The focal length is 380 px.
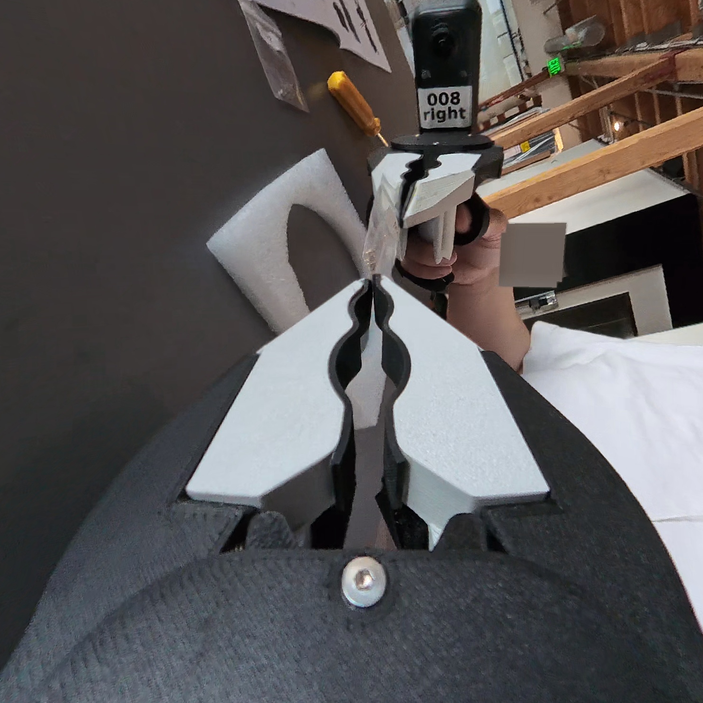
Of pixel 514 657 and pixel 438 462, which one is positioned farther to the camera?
pixel 438 462

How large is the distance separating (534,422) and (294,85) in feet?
0.854

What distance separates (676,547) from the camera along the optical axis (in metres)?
0.220

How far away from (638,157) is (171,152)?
2.820 m

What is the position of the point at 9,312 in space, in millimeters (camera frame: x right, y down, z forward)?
(-77, -9, 92)

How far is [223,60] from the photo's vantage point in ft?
0.590

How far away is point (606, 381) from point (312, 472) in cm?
33.4

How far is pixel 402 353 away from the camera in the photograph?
0.320ft

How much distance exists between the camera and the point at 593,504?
0.206 ft

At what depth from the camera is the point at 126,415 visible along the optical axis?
0.359 ft

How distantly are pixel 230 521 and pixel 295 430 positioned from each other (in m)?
0.019

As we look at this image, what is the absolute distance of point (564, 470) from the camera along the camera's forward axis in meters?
0.068

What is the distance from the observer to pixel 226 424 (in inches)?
3.18

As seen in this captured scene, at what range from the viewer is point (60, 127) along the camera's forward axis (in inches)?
4.27

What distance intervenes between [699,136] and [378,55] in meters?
2.541

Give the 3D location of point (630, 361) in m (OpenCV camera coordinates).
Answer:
(0.249, 0.008, 0.326)

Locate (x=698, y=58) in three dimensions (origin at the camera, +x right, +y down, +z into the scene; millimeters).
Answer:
(2992, -2528, 2869)

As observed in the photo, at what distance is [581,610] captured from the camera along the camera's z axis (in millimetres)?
49

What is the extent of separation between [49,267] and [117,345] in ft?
0.082
